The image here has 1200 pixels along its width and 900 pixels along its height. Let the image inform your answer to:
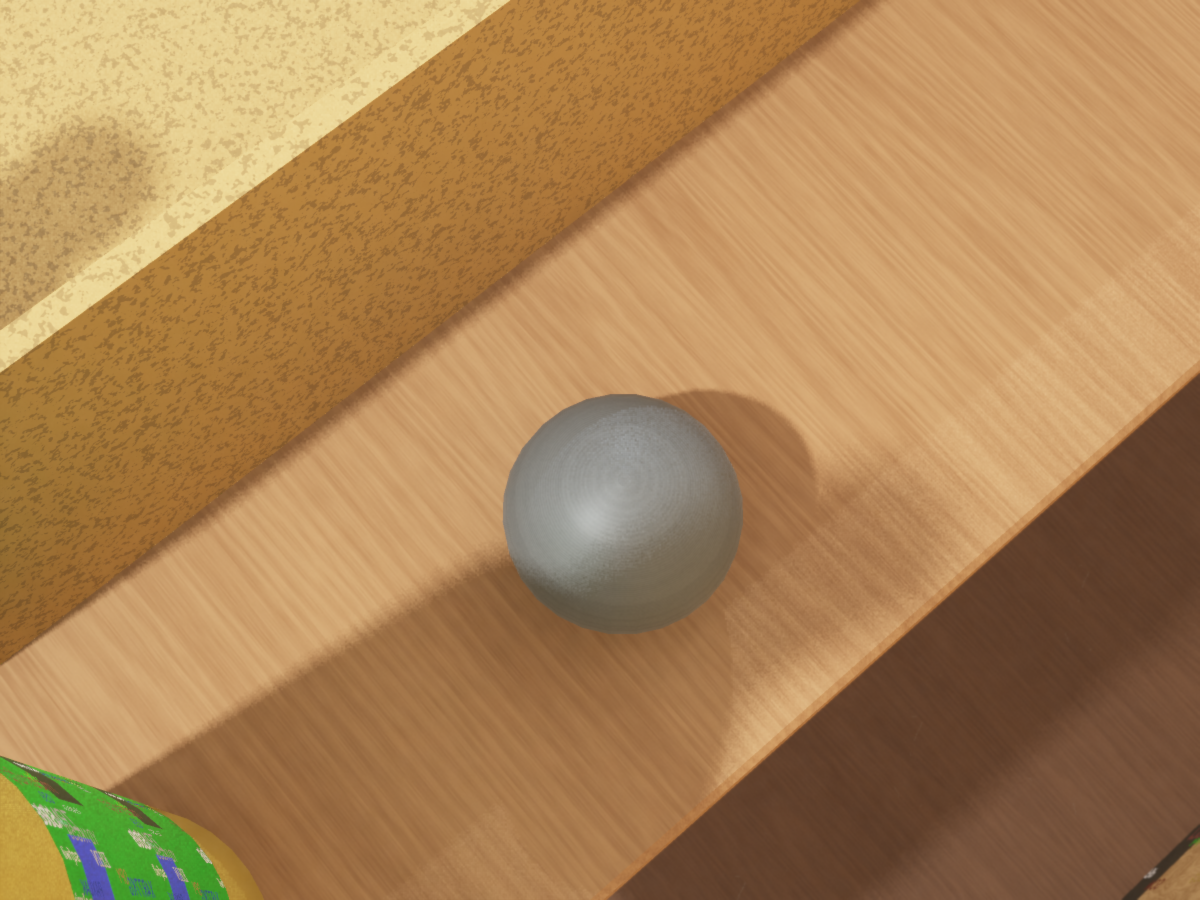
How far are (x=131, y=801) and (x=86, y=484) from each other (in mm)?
70

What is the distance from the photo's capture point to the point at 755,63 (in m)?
0.437

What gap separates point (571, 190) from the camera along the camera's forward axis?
0.417m

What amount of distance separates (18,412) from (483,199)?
123mm

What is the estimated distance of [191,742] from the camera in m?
0.393

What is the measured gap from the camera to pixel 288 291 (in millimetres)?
349

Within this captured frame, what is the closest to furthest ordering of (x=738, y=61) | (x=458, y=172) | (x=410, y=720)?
(x=458, y=172)
(x=410, y=720)
(x=738, y=61)

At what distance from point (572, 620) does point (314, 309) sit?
3.65 inches

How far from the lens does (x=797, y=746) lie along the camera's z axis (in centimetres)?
102.4

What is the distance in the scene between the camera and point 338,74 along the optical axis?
0.445 meters

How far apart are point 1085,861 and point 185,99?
2.568ft

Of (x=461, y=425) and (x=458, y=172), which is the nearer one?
(x=458, y=172)

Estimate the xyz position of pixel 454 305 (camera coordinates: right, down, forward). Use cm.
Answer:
(-3.8, -3.8, 42.2)

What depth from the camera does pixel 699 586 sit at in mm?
365

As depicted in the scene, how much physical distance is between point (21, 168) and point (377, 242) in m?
0.134

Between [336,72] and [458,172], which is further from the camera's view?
[336,72]

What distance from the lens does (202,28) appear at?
0.449m

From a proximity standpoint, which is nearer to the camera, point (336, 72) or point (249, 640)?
point (249, 640)

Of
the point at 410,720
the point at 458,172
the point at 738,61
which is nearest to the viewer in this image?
the point at 458,172

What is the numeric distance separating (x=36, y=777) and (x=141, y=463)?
0.374ft

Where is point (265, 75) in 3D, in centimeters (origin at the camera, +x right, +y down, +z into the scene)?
(-9.2, -10.3, 44.5)

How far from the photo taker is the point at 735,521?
0.369 m

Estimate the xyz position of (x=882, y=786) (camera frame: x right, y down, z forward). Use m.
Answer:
(0.178, 0.212, 1.017)
